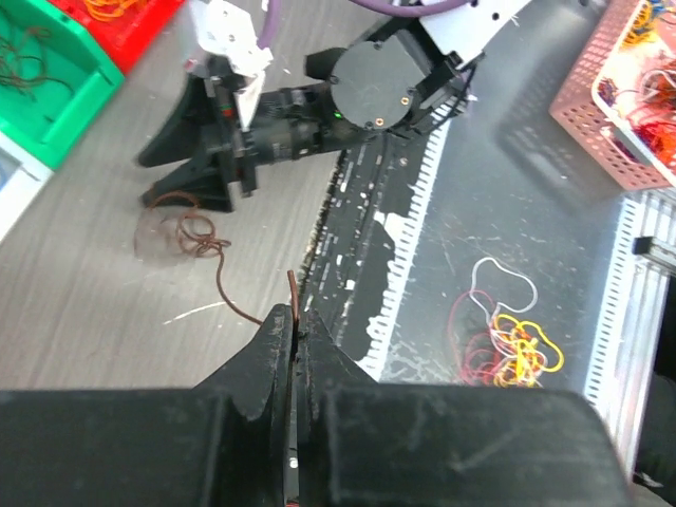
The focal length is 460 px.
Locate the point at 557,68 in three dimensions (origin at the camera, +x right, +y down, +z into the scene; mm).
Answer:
(334, -284, 728)

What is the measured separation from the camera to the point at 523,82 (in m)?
0.70

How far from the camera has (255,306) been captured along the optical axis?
1.719 ft

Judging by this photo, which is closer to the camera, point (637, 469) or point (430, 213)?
point (430, 213)

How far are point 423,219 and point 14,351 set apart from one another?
0.49 m

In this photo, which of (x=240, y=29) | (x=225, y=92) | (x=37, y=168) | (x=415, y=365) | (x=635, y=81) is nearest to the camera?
(x=240, y=29)

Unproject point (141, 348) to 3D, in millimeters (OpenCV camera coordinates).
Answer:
(-212, 102, 473)

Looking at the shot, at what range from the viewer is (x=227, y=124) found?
31.5 cm

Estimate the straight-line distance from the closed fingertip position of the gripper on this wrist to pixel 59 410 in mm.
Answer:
117

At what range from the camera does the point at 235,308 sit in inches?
20.27

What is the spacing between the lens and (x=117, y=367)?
462mm

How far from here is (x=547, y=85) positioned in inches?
28.27

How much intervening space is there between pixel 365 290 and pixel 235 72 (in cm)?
35.5

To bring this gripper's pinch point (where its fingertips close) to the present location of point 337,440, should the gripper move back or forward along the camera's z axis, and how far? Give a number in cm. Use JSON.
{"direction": "back", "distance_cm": 11.3}

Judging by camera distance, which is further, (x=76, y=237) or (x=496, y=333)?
(x=496, y=333)

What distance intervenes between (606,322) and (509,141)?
31.9 cm

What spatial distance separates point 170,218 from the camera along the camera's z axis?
492mm

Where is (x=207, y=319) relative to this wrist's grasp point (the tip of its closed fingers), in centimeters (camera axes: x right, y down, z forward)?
(-13.1, 5.5, 35.3)

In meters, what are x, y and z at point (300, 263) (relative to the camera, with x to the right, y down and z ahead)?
(-0.046, 0.012, 0.550)

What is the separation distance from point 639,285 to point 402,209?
0.44 m

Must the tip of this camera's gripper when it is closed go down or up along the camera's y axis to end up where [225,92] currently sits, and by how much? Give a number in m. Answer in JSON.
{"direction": "up", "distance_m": 0.129}

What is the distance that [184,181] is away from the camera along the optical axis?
0.35 meters

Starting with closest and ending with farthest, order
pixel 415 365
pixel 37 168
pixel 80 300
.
pixel 37 168, pixel 80 300, pixel 415 365

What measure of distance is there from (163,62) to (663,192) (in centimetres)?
79.8

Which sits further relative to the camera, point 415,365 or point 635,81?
point 635,81

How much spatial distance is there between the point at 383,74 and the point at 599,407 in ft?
2.15

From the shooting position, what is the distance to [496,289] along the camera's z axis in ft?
2.15
